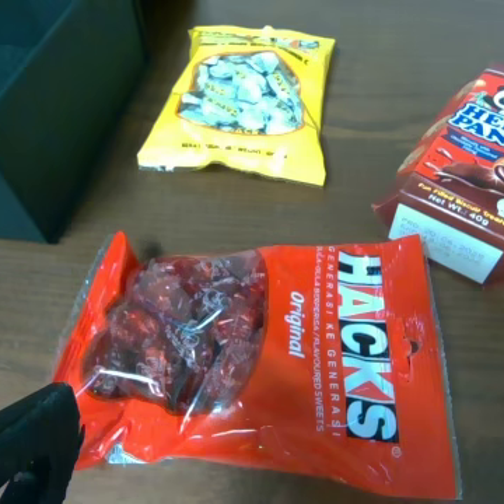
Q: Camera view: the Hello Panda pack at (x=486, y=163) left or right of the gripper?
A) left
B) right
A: B)
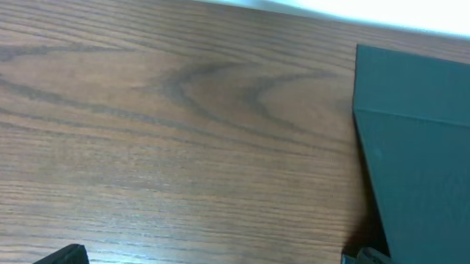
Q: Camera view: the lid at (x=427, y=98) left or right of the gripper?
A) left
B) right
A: B)
